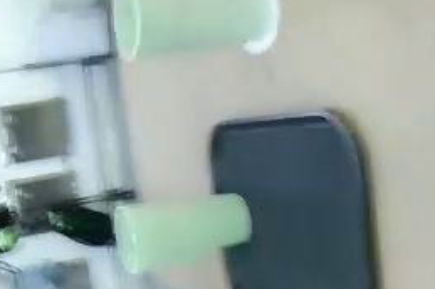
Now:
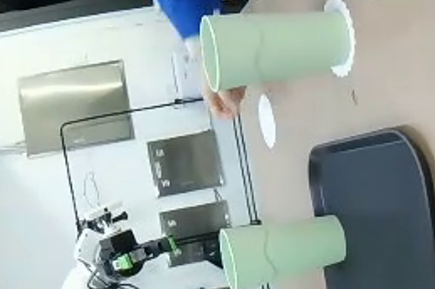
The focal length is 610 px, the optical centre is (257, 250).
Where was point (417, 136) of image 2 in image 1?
[348, 120]
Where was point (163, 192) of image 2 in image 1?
[12, 160]
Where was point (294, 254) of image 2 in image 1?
[191, 233]
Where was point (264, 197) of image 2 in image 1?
[151, 172]
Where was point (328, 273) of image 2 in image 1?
[228, 253]
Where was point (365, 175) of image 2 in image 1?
[279, 155]
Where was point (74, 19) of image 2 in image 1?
out of view
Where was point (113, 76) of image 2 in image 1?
out of view
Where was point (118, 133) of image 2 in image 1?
out of view
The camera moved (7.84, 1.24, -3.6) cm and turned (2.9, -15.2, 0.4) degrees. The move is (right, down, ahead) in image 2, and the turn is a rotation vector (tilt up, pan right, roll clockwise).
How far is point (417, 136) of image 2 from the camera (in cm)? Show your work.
Match in image 1: (348, 120)
Lens distortion: too large to triangulate
Depth by eye ~ 56.6 cm
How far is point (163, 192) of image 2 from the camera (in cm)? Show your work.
Match in image 1: (12, 160)
Lens distortion: too large to triangulate
Depth by eye ~ 438.7 cm
